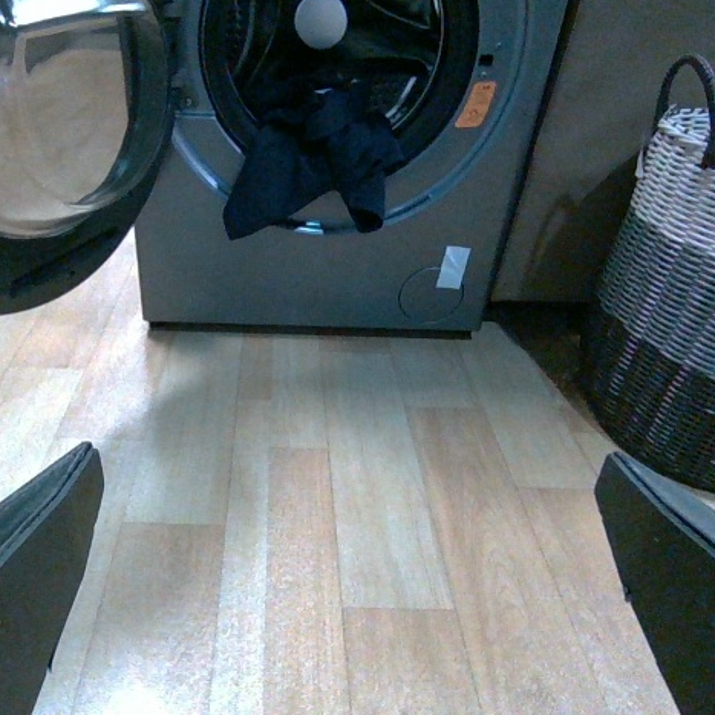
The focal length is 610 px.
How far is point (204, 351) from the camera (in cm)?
108.0
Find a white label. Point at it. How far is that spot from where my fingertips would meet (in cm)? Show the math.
Where the fingertips would meet: pixel (349, 467), depth ≈ 10.2 cm
White label: pixel (457, 256), depth ≈ 105.9 cm
Ahead = object depth - fingertip depth = 105.9 - 10.2 = 95.7 cm
Right of the fingertips ≈ 28.4 cm
Down from the fingertips ≈ -19.2 cm
Distance = sqrt(ahead^2 + right^2 + down^2) = sqrt(95.7^2 + 28.4^2 + (-19.2)^2) = 101.7 cm
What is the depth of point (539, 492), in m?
0.852
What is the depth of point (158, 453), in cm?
86.8
